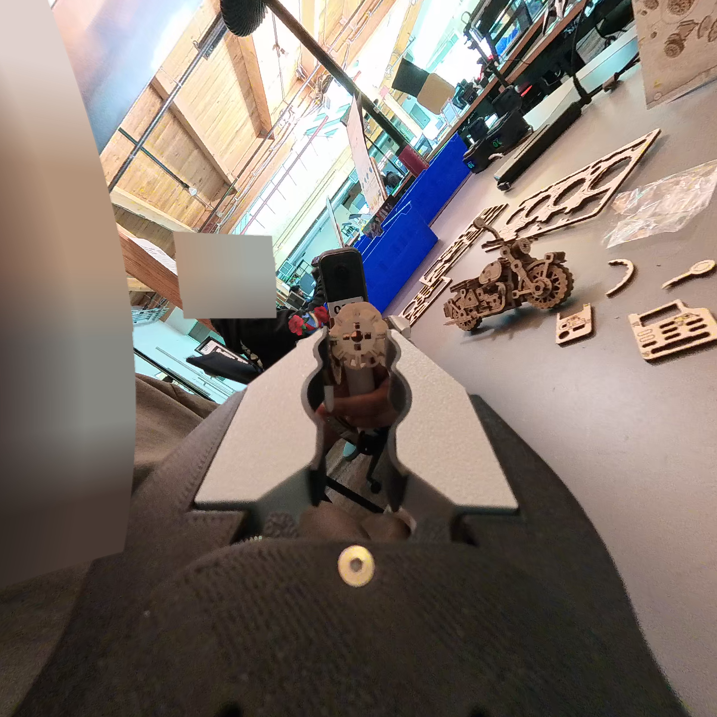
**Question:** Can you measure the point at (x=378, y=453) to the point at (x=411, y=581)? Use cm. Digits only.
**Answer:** 25.5

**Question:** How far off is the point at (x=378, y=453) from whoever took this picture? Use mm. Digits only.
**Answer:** 296

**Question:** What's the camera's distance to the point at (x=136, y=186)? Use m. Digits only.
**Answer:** 3.678

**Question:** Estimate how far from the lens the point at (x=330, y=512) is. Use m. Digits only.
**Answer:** 0.279

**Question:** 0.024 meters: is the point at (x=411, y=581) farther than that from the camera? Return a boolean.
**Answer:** True

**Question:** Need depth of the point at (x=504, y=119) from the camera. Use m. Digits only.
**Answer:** 0.637

